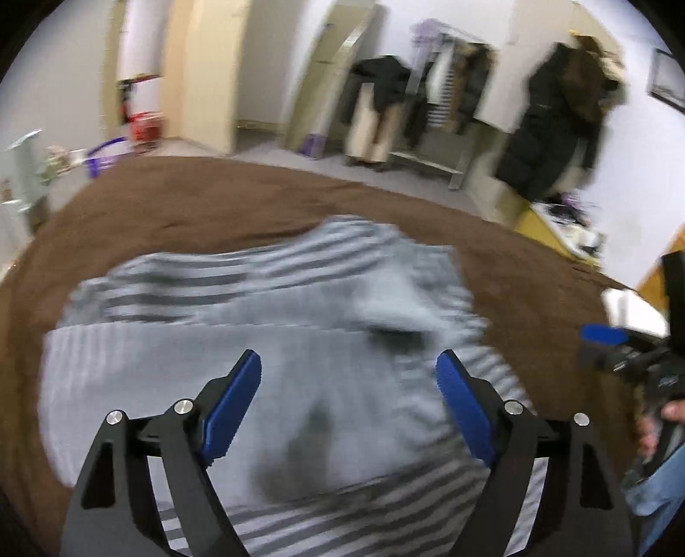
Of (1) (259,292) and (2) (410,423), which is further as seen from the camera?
(1) (259,292)

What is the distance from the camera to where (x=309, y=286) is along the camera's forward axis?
0.791ft

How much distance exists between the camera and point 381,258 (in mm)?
278

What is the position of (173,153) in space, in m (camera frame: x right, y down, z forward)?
(-1.260, -0.936, 1.545)

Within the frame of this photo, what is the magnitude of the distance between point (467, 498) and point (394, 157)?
210.7 cm

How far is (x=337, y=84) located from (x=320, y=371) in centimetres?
194.1

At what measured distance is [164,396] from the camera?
148mm

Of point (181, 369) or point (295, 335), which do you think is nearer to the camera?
point (181, 369)

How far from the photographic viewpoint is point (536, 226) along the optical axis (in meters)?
1.24

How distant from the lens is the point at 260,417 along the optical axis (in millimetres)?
159

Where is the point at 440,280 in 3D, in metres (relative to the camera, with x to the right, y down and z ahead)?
(0.121, 0.003, 0.315)

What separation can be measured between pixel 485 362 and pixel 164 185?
0.54 meters

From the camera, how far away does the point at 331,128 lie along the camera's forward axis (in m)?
1.78

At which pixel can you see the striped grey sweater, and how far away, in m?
(270, 370), 0.184 m

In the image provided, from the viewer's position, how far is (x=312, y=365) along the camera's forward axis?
0.647 feet

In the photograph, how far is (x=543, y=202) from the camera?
1.26m

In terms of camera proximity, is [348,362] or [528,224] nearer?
[348,362]

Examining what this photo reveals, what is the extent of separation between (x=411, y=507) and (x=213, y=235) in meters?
0.37
